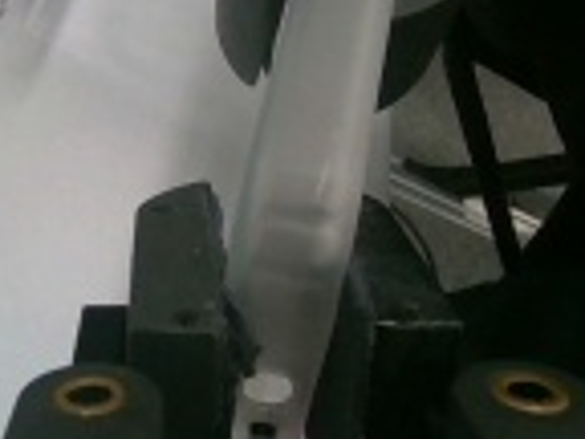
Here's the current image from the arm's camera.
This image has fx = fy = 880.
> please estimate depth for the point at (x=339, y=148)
8.7 centimetres
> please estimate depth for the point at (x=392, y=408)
8.1 centimetres
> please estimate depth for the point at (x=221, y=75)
35.2 centimetres
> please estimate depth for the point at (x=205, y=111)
33.5 centimetres
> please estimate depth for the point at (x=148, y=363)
7.8 centimetres
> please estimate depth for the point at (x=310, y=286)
8.7 centimetres
